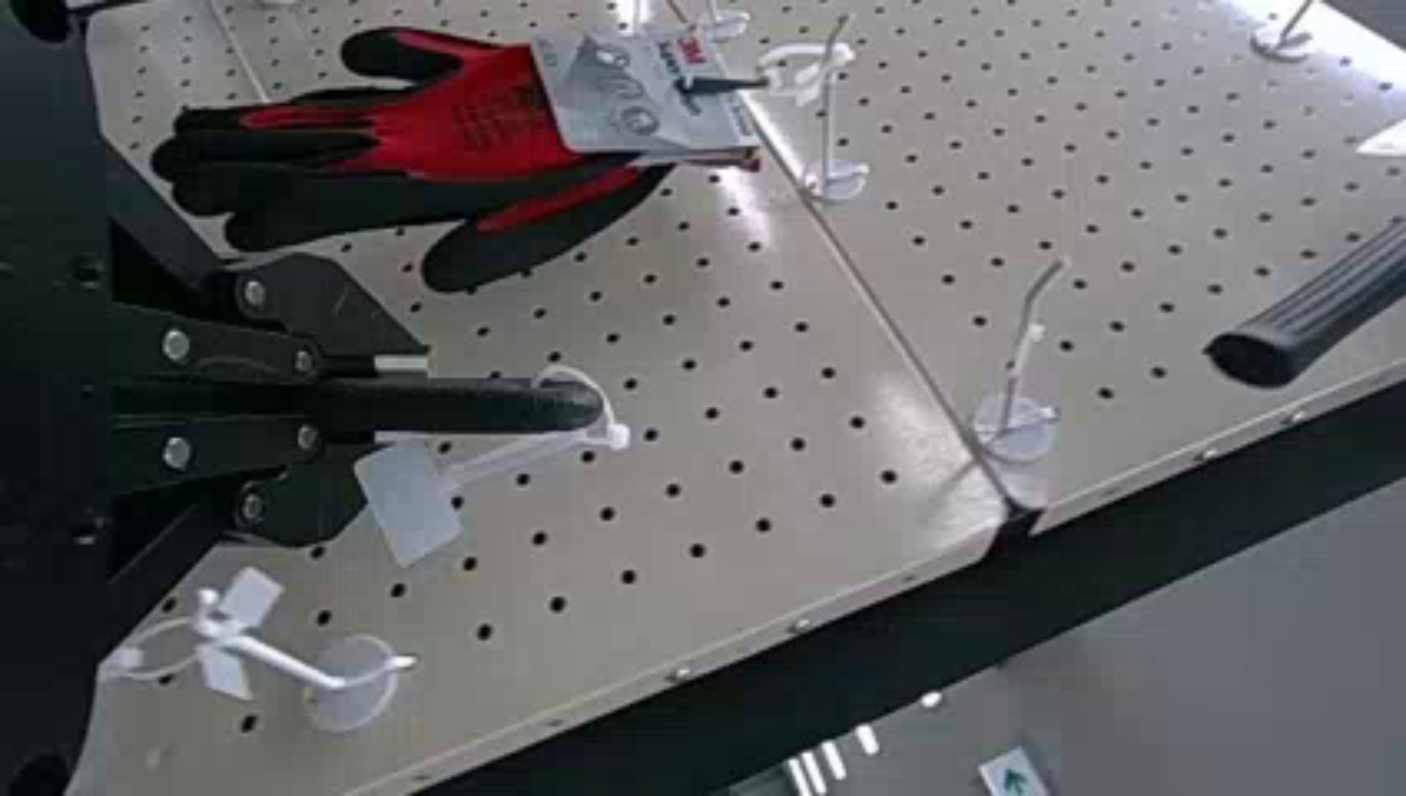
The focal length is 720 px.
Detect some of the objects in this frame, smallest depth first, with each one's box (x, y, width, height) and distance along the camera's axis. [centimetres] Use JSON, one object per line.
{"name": "red black work glove", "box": [153, 30, 520, 262], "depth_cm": 28.0}
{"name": "white plastic hook stand", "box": [972, 259, 96, 205], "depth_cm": 31.2}
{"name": "white plastic hook stand", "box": [1250, 0, 66, 63], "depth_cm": 45.5}

